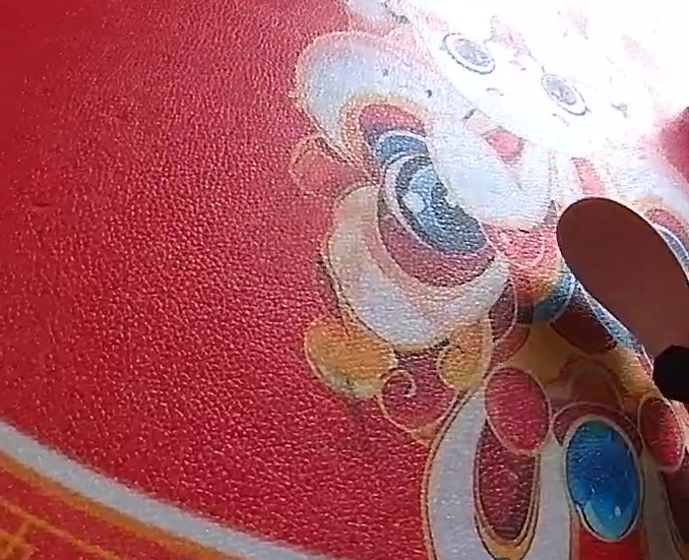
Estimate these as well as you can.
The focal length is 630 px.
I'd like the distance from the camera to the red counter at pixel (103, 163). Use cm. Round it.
17cm or so.
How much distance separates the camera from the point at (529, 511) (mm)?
Roughly 162mm from the viewpoint.
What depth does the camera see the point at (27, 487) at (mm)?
122mm from the camera.
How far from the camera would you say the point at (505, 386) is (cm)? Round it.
Roughly 18cm.
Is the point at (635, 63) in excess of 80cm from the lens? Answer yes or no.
No
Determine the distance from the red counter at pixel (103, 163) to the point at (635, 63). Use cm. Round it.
Roughly 32cm.
